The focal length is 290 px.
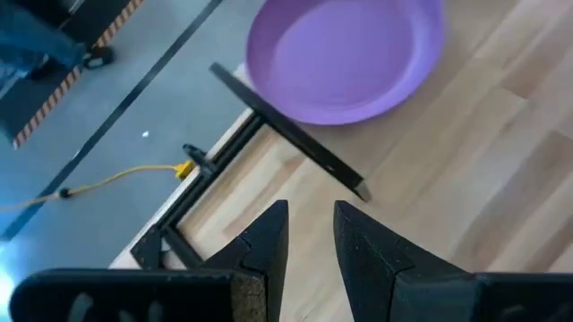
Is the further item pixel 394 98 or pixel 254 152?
pixel 254 152

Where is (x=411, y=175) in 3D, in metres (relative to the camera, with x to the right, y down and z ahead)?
(0.170, 0.017, 0.400)

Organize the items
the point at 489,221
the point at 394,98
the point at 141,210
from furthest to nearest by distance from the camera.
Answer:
the point at 141,210, the point at 489,221, the point at 394,98

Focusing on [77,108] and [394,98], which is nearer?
[394,98]

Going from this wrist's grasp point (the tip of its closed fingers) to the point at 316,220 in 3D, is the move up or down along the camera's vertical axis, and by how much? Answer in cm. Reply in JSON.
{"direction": "down", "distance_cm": 6.3}

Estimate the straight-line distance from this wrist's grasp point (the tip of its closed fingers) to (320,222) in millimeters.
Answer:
318

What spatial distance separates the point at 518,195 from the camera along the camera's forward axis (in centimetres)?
35.8

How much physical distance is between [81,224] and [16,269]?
19.90 inches

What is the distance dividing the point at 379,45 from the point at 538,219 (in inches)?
11.27

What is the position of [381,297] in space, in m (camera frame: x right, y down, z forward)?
(0.021, 0.030, 0.065)

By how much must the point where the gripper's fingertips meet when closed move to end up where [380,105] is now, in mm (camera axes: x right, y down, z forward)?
(76, -74, 161)

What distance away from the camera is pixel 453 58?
10.84 inches

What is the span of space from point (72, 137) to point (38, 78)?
0.697m

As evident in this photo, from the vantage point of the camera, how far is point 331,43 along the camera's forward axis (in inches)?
12.32

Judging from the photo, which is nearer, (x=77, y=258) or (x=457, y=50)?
(x=457, y=50)

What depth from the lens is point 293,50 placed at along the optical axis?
1.062 feet

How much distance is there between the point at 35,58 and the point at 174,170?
1.602m

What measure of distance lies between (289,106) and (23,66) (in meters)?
2.749

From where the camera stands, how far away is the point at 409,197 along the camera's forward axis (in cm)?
39.3

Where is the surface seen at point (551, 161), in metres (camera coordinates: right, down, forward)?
(0.328, -0.003, 0.357)

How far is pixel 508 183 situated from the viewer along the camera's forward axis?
0.364 metres

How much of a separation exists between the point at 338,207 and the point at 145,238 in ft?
1.503

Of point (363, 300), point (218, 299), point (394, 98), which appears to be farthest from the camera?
point (394, 98)

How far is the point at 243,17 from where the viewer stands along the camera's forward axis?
171.3cm

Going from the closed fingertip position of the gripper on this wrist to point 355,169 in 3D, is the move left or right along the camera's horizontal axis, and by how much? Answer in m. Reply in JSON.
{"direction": "right", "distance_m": 0.053}

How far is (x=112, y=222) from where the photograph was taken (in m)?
1.594

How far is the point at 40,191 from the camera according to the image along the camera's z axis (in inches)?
71.38
